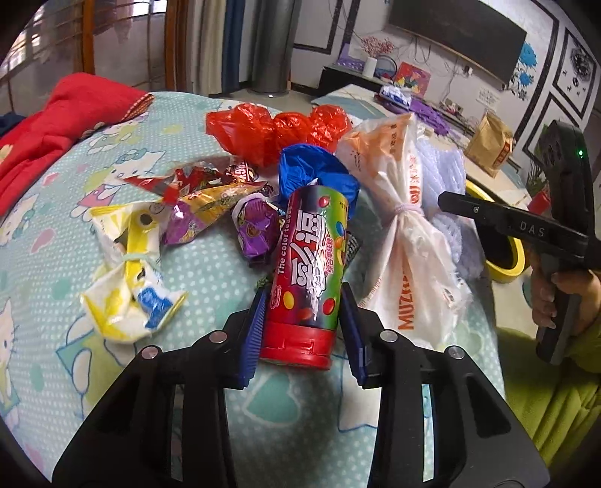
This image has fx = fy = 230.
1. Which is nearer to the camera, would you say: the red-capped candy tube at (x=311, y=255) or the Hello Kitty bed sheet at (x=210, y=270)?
The red-capped candy tube is closest.
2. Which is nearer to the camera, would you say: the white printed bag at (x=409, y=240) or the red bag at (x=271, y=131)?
The white printed bag is closest.
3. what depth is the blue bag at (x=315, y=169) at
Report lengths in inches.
Maybe 6.3in.
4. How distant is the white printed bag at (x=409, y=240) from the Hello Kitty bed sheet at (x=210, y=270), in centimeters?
Looks like 12.0cm.
